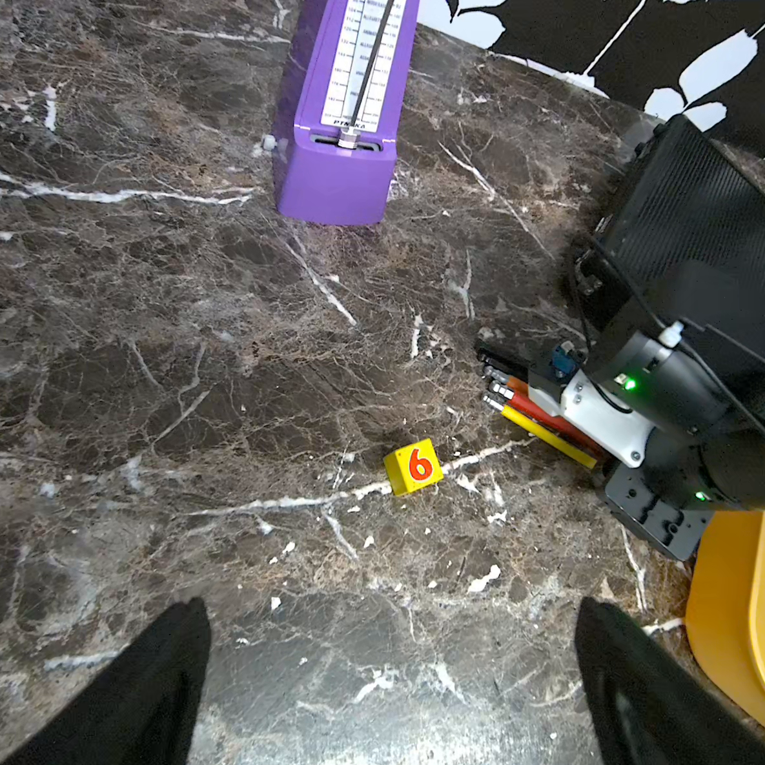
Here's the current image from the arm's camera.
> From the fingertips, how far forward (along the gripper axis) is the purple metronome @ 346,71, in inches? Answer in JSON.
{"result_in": 10.7}
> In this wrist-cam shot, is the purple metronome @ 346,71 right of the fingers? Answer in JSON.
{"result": false}
